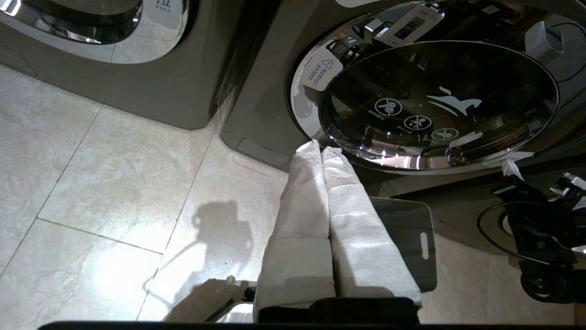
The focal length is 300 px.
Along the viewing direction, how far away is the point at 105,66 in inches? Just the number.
27.4
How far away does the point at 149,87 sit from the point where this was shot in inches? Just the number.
29.5
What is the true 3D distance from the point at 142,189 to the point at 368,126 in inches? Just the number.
27.0
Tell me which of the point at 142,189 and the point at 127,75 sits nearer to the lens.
point at 127,75
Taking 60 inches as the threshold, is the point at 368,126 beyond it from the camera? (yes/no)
no
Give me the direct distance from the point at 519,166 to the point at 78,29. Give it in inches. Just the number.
38.5
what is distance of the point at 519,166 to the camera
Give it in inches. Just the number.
27.5
